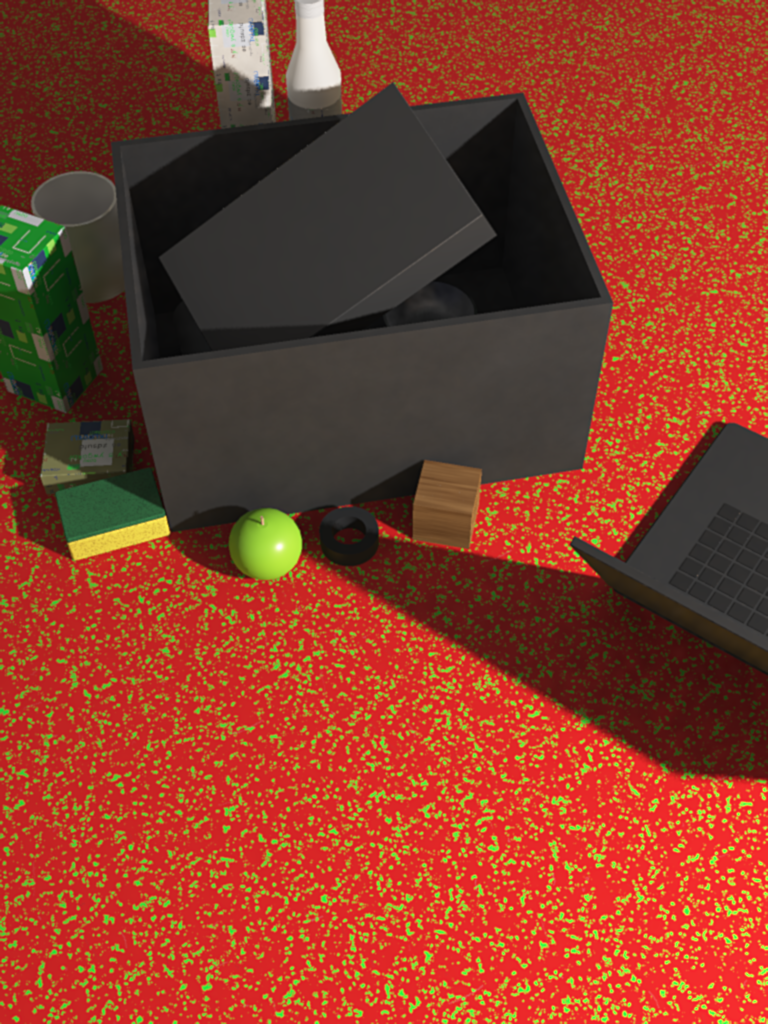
**Where along the depth axis is the sponge seen at column 111, row 513, counting from the camera?**
117 centimeters

**From the camera, how far is the spot at pixel column 232, row 41?**
125 centimeters

**Using depth, how far is the spot at pixel column 722, row 476 from the cube seen at column 446, row 504?**
28 centimeters

**what is distance of the box seen at column 330, row 234 to the camera**
110 centimeters

**What's the camera's distance to the cube seen at column 446, row 504?**
115 centimeters

**Give the depth of the spot at pixel column 179, row 176 relative to the camera.**
124 centimeters

**Between the sponge seen at column 111, row 513 and the box seen at column 330, row 234, how far is it?**
32 centimeters

**quick q: the spot at pixel column 386, row 320 farther from cam than the spot at pixel column 286, row 404? True or false?**
true

